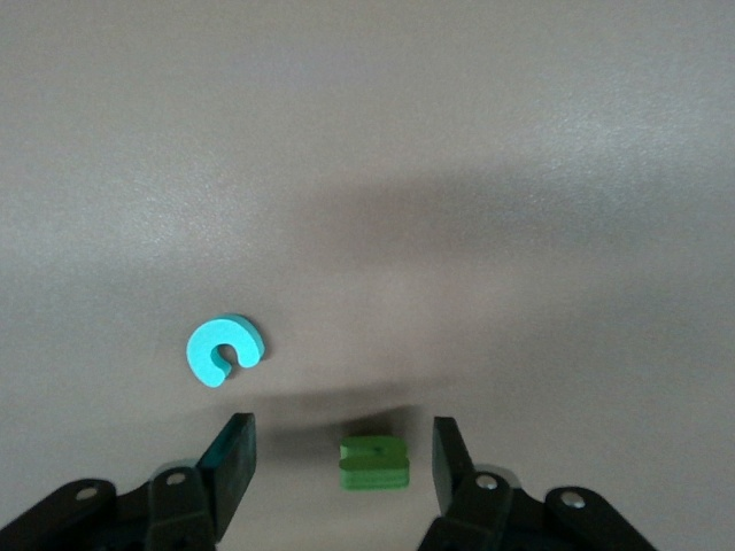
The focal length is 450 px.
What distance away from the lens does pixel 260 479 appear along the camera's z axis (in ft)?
0.557

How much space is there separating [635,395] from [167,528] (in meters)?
0.163

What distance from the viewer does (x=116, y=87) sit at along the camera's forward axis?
14.9 centimetres

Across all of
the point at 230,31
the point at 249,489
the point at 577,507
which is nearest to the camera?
the point at 577,507

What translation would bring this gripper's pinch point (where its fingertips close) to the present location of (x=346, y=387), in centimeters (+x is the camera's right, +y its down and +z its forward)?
(0.1, -2.3, 0.1)

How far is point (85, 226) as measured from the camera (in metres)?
0.155

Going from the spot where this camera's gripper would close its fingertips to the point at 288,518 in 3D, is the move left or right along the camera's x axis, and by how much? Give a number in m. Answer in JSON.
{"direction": "left", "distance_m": 0.022}

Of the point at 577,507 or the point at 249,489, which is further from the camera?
the point at 249,489

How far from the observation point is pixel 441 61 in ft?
0.493

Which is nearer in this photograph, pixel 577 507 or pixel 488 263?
pixel 577 507

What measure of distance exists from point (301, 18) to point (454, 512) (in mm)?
154

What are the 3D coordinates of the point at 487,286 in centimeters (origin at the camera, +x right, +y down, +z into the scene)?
(4.2, 0.2, 16.1)

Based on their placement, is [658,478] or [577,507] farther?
[658,478]

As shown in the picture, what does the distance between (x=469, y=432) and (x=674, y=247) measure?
0.102 meters

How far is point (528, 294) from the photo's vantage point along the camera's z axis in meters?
0.162

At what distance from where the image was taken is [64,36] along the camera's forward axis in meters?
0.147

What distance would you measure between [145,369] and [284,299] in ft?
0.190

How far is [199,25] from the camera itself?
0.483 feet

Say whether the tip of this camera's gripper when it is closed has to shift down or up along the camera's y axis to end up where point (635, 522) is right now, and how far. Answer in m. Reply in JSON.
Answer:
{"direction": "down", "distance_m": 0.034}

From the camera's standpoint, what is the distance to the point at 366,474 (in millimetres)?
147

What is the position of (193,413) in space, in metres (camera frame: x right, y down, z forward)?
(-0.066, 0.050, 0.165)

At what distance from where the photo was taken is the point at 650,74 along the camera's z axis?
0.152m

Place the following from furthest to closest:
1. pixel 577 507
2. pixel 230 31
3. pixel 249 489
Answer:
1. pixel 249 489
2. pixel 230 31
3. pixel 577 507

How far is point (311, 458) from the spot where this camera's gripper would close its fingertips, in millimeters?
14

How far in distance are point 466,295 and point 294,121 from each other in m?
0.086

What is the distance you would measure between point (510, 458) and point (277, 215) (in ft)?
0.416

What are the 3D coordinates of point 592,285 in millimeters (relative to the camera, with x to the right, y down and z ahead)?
(81, 2, 162)
